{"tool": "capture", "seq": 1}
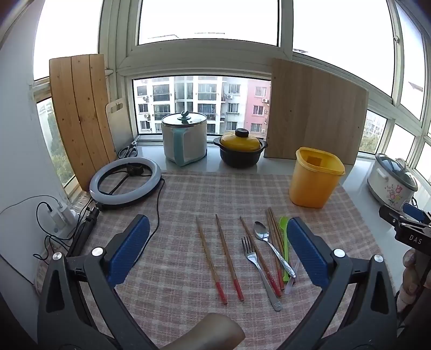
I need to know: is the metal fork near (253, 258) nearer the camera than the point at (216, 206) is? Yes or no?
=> yes
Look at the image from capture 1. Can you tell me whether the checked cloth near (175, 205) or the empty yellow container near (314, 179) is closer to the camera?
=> the empty yellow container
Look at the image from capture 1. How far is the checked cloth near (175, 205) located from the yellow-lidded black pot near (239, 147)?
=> 282 millimeters
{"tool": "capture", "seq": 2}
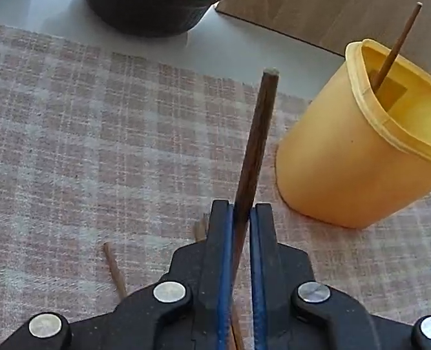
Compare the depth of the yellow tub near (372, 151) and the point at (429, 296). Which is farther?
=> the point at (429, 296)
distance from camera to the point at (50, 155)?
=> 283 millimeters
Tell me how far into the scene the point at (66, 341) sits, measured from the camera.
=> 69 millimeters
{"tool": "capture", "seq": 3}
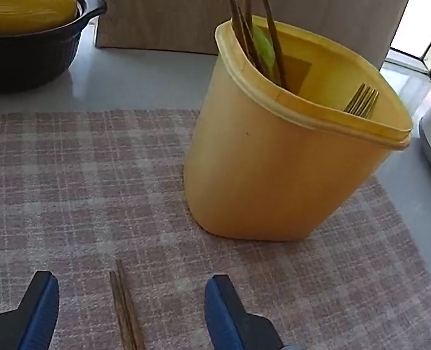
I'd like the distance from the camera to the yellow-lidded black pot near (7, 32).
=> 270 millimeters
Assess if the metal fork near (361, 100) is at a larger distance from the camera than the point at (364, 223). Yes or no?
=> no
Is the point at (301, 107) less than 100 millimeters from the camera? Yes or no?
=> no
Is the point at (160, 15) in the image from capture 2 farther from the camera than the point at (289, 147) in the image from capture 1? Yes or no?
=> no
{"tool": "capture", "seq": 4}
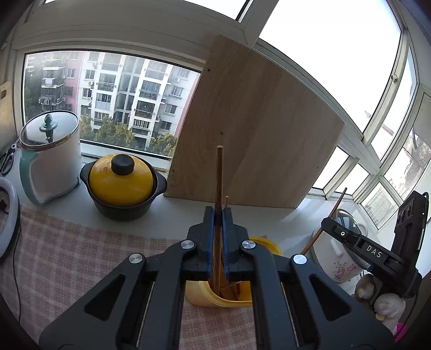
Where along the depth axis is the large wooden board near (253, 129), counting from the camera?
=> 387 millimeters
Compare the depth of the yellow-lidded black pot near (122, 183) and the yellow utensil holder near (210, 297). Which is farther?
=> the yellow-lidded black pot
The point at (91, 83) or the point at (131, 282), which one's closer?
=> the point at (131, 282)
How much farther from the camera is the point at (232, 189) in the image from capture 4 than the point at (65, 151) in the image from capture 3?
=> 181 millimeters
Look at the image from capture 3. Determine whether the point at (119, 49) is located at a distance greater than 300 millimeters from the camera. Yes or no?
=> yes
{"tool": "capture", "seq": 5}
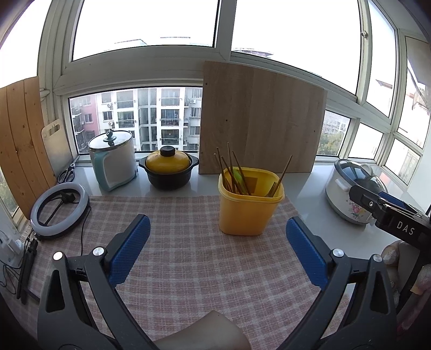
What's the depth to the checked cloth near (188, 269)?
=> 304 millimeters
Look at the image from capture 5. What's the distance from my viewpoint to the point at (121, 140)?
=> 476 millimeters
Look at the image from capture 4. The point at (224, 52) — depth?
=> 270 millimeters
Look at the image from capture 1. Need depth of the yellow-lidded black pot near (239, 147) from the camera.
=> 550 millimeters
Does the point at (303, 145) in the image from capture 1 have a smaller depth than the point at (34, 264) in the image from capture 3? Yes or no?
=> no
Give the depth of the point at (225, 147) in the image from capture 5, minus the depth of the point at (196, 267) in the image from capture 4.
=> 533 millimeters
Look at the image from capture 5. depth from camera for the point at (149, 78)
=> 470 millimeters
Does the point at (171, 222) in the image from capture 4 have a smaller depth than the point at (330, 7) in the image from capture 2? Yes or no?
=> yes
